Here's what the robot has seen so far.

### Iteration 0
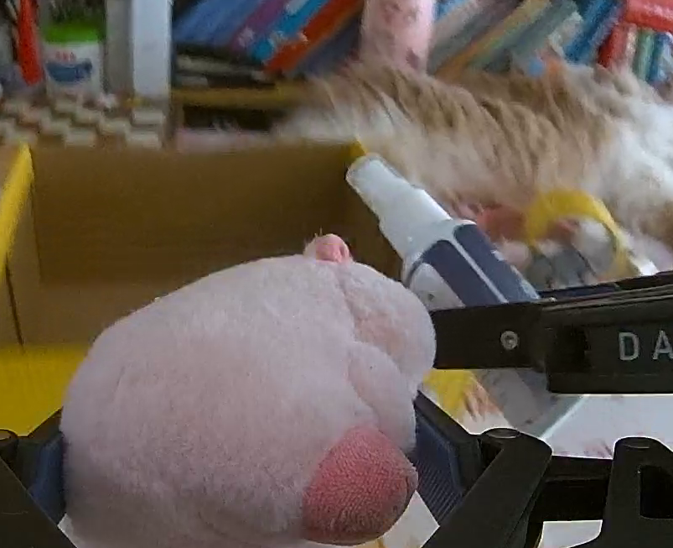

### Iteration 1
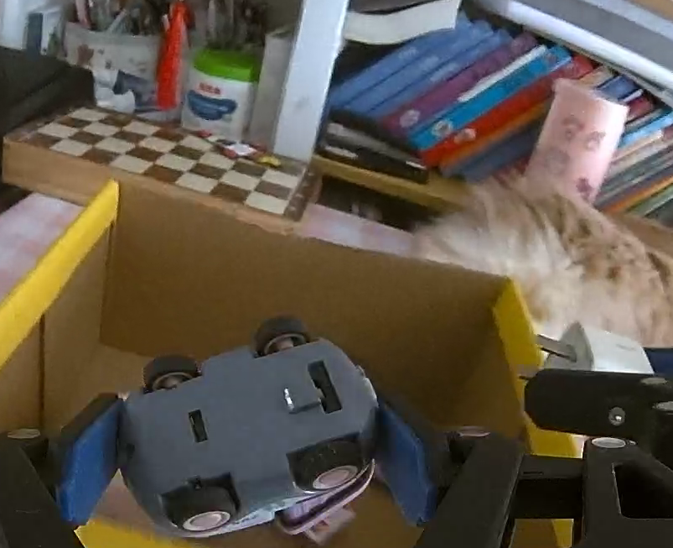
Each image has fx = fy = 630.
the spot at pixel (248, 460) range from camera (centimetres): 11
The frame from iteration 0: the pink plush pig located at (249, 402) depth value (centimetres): 10
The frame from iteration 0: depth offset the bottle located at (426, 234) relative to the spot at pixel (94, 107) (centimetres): -42
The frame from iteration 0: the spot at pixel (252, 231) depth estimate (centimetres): 45
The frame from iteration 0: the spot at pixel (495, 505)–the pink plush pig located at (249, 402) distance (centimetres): 4
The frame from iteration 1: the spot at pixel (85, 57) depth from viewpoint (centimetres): 76
